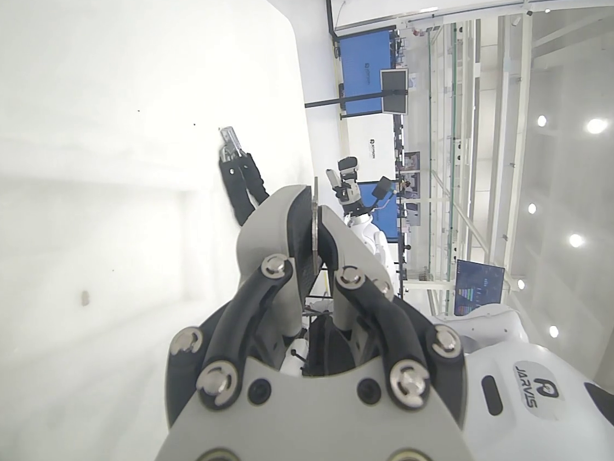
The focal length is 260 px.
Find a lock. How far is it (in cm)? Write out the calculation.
Location: (237, 179)
Edges: (222, 180), (258, 168)
Size in the image = sqrt((258 - 222)**2 + (180 - 168)**2) = 38 px
True size ~ 6.1 cm
Depth = focal length * true size / size in the image = 260 * 6.1 / 38 = 41.7 cm
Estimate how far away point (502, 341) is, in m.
0.491
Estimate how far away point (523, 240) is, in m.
4.185
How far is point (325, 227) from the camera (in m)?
0.115
